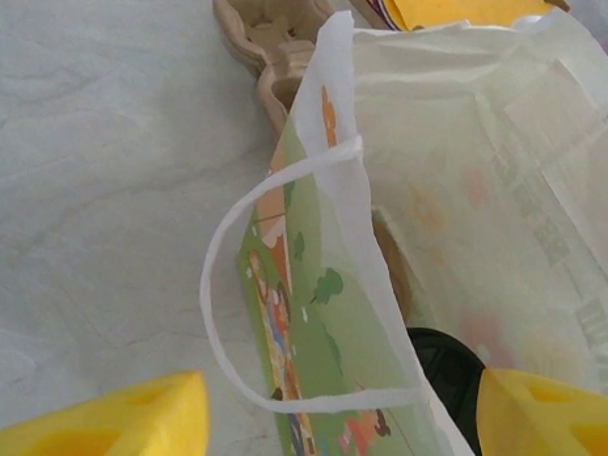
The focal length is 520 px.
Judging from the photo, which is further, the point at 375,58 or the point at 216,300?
the point at 216,300

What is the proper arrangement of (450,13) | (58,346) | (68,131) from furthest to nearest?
(450,13)
(68,131)
(58,346)

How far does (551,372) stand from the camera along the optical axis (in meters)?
0.268

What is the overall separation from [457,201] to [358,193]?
18.5 centimetres

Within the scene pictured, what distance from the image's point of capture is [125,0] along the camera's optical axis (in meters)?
0.500

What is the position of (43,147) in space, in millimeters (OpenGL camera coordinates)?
(-206, 64, -419)

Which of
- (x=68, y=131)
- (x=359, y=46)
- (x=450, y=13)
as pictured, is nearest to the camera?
(x=359, y=46)

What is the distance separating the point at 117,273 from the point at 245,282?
94mm

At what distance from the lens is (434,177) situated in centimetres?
33.4

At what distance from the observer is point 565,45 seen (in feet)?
0.728

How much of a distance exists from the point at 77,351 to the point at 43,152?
0.162 m

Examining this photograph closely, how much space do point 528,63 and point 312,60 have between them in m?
0.111

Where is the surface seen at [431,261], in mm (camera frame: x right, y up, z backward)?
(93, -24, -369)

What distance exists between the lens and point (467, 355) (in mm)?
288

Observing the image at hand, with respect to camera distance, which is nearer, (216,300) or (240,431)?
(240,431)

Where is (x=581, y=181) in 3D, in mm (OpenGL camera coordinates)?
(128, 21, -228)

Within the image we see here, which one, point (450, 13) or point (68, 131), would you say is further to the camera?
point (450, 13)

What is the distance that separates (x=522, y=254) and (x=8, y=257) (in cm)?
34.5

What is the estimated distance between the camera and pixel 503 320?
0.301 metres

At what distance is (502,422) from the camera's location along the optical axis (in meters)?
0.080

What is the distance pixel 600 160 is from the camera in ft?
0.709

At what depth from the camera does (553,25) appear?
0.220m

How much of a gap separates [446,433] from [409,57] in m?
0.161
